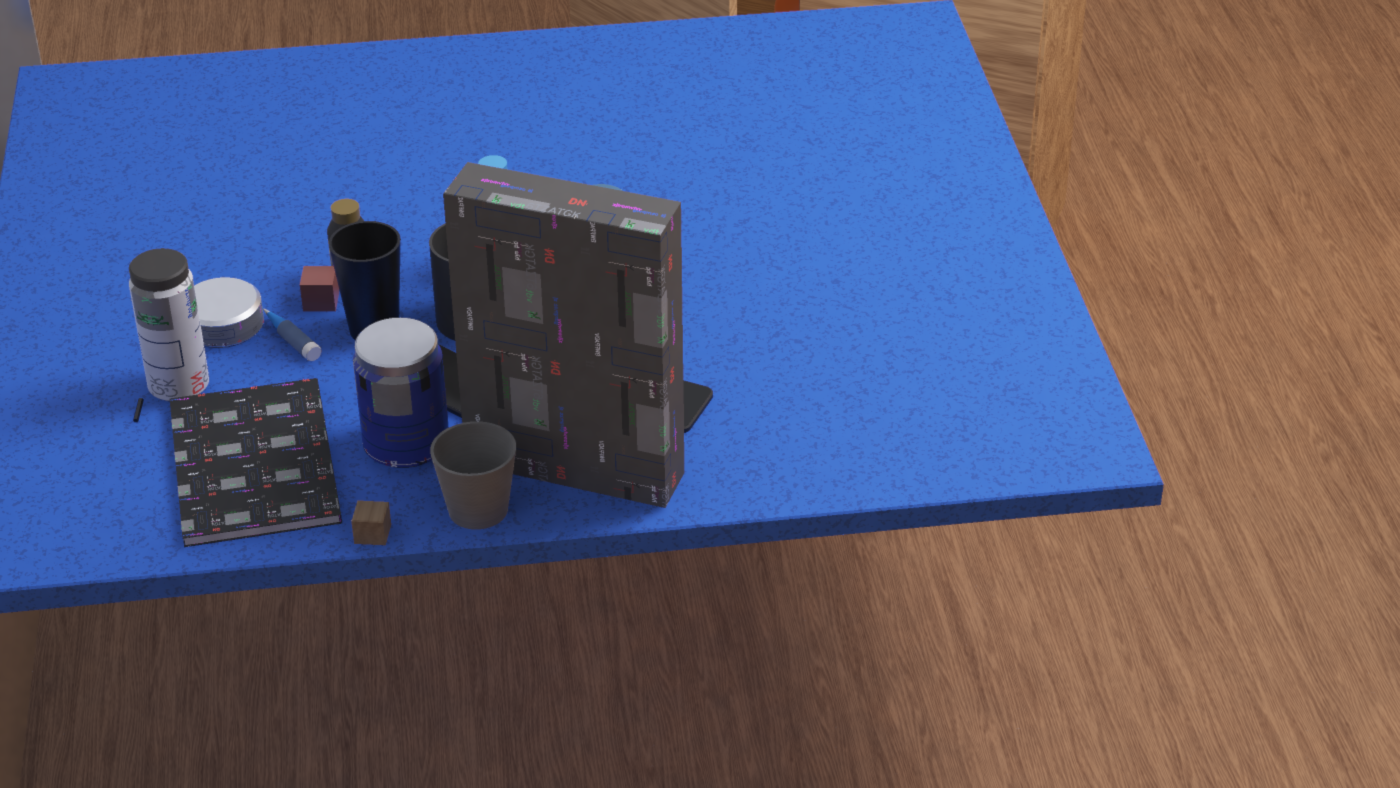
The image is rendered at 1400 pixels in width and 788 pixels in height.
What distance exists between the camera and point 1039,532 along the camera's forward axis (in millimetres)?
3262

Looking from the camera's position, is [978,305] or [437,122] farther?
[437,122]

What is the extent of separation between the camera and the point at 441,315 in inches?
100.06

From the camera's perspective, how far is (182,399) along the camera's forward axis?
2454mm

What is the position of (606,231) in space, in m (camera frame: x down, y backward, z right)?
(-0.143, -2.158, -0.082)

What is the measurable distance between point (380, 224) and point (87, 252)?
0.377m

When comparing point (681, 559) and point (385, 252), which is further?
point (681, 559)

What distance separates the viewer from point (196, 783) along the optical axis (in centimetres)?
291.7

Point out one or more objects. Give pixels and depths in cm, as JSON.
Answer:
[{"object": "jar", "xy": [168, 324], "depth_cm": 240.4}, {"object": "cup", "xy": [367, 272], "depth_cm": 247.6}]

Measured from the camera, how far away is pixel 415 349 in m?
2.325

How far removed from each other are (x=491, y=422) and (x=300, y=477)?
0.193 m

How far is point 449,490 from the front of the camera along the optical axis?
228.4 cm

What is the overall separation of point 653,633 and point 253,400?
0.823 metres

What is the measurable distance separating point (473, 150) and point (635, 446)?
2.173 ft

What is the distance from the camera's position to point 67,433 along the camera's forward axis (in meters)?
2.431

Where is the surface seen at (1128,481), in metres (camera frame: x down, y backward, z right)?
(0.084, -2.364, 0.414)

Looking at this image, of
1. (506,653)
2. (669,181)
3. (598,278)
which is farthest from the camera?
(506,653)

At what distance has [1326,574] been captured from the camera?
3.194 meters
